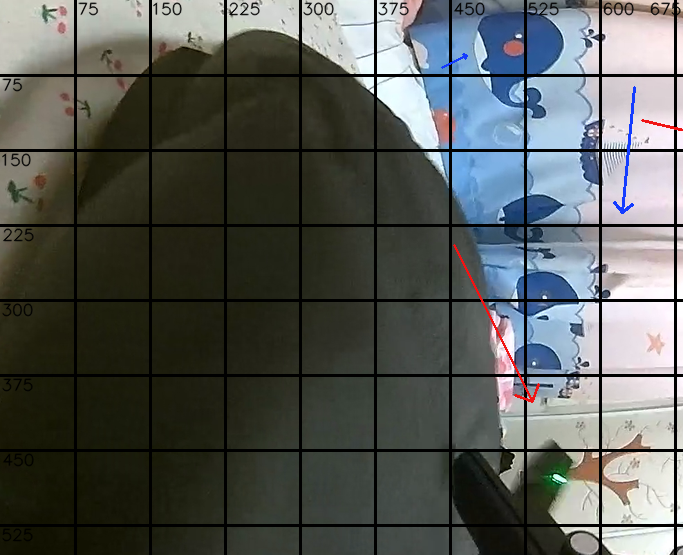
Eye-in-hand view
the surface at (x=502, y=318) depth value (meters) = 1.327
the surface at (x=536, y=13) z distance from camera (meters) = 0.812
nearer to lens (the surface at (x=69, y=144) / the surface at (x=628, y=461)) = surface at (x=69, y=144)
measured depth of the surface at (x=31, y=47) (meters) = 0.090
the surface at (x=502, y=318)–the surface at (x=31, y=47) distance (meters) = 1.400
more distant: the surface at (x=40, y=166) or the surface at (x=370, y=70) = surface at (x=370, y=70)
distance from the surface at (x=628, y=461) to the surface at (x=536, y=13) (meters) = 1.861
